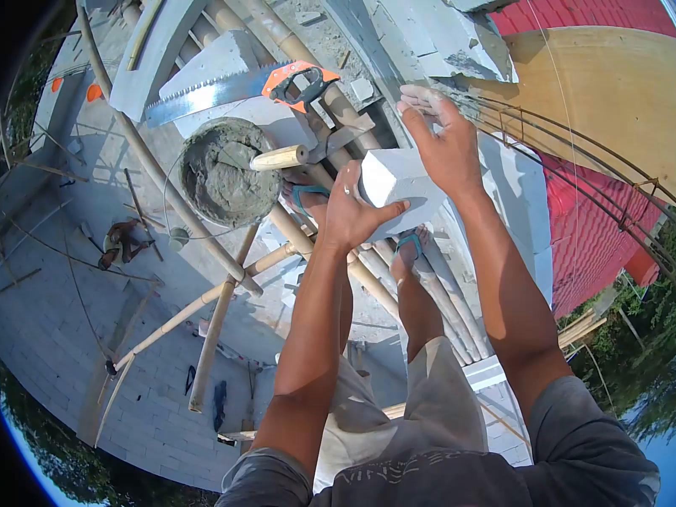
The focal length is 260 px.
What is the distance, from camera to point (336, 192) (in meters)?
0.409

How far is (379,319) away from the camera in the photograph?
11.797 ft

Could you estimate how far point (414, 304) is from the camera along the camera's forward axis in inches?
27.30

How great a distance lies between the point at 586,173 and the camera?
99.0 centimetres

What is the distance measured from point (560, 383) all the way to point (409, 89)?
0.384 metres

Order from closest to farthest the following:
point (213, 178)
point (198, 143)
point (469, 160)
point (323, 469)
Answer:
point (469, 160)
point (323, 469)
point (198, 143)
point (213, 178)

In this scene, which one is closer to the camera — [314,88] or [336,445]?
[336,445]

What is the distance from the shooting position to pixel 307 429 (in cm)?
27.8

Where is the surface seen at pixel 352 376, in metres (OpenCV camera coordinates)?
(0.021, 0.215, 0.420)

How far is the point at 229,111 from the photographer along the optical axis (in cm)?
53.3

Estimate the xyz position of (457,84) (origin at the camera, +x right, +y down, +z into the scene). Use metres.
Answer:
(0.361, -0.545, 0.632)

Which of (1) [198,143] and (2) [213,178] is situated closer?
(1) [198,143]

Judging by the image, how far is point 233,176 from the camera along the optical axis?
1.736 feet

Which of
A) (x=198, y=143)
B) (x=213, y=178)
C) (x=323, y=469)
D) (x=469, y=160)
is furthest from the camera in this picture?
(x=213, y=178)

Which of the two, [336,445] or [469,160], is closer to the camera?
[469,160]

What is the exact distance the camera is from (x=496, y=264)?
263 mm

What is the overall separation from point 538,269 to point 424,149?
67.2 cm

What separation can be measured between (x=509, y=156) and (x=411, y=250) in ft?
1.632

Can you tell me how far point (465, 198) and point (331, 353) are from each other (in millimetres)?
273

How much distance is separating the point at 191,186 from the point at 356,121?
437 millimetres

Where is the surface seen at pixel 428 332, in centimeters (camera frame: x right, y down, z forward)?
(22.5, 20.0, 60.3)

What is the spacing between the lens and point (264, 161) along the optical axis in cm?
42.5

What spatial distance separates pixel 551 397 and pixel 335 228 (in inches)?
14.23
